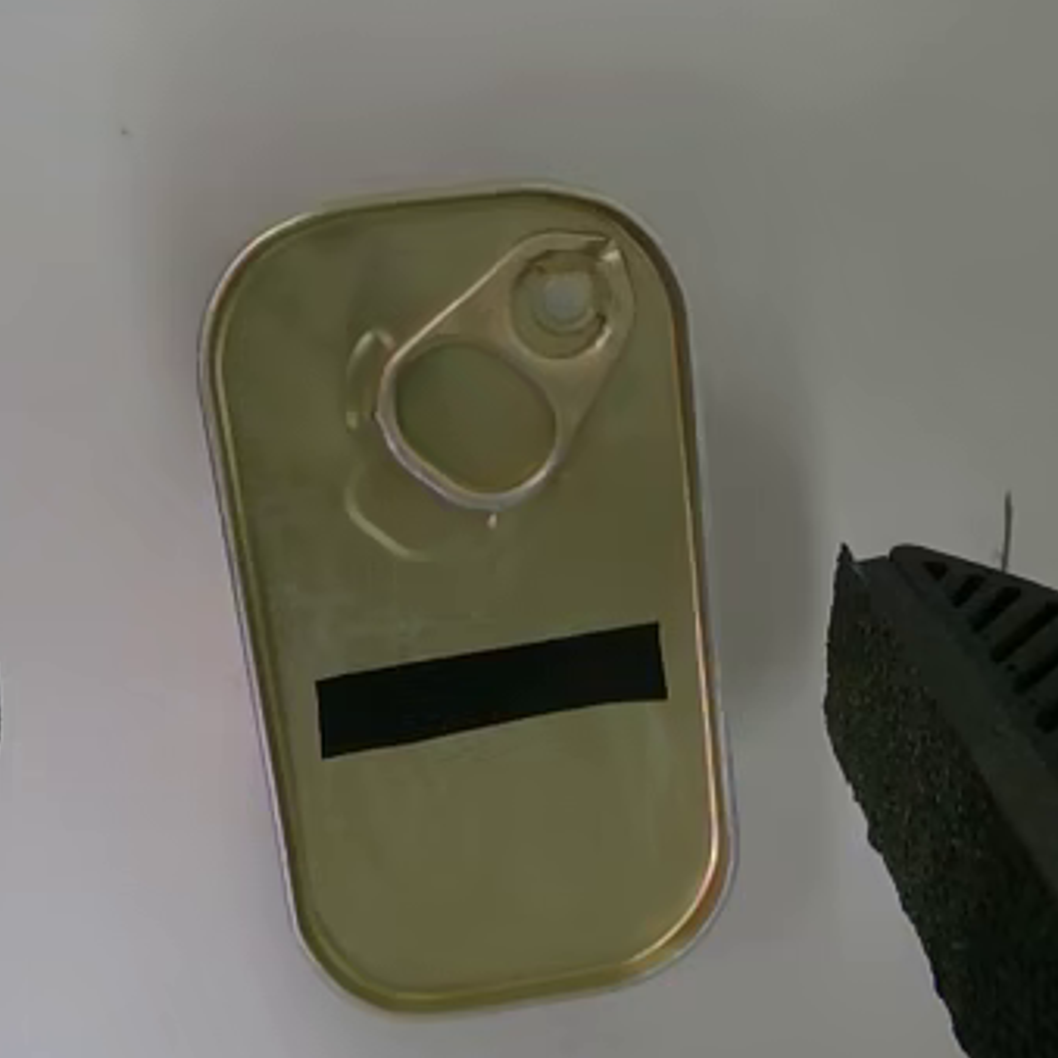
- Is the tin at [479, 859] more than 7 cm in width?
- No
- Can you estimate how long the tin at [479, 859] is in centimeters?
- Approximately 10.0 cm
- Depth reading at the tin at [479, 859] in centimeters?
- Approximately 15.4 cm
